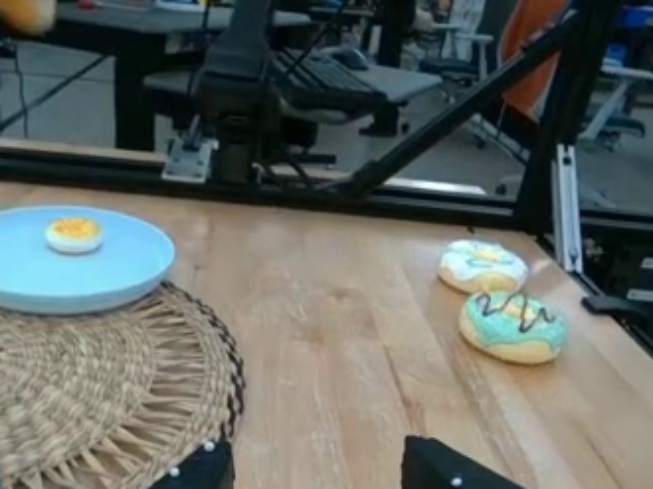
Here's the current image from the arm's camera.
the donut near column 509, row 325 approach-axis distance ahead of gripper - 36.8 centimeters.
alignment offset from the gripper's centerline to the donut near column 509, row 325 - 18.5 centimeters to the right, then 9.9 centimeters down.
